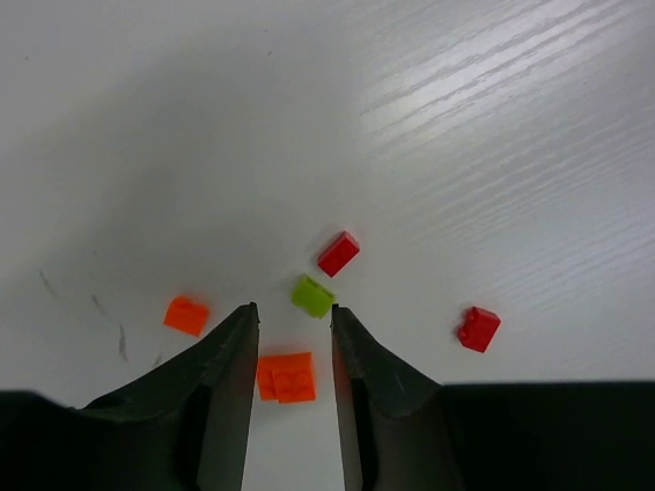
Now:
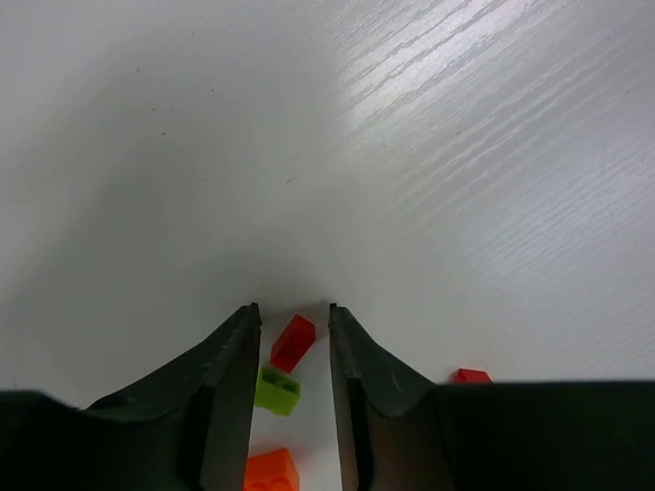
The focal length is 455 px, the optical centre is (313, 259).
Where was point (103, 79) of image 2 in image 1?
out of view
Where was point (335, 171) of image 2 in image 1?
[403, 111]
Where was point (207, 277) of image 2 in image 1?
[279, 183]
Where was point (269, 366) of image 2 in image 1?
[313, 272]
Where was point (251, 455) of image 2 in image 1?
[280, 352]
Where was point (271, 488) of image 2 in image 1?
[295, 378]
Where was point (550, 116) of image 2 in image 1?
[588, 96]
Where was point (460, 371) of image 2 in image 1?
[472, 308]
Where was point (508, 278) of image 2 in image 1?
[528, 231]
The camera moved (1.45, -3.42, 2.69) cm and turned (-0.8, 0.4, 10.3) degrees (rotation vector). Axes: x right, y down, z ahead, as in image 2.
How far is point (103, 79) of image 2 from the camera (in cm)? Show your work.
Same point in image 1: out of view, so can't triangulate
Estimated depth ≈ 12.5 cm
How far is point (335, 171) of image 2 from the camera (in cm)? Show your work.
Same point in image 1: (403, 111)
Lens distortion: small
Without the rotation = (403, 111) rotated by (0.8, -0.4, -10.3) degrees = (372, 91)
Parallax in y = 91 - 171 = -80 px
Pixels from centre = 91 - 259 = -168 px
Depth = (focal length · move down - pixels from centre · move ahead) / parallax = (455 · (-3.42) - (-168) · 2.69) / (-80) = (-1556.1 - (-451.92)) / (-80) = -1104.18 / (-80) = 13.8 cm
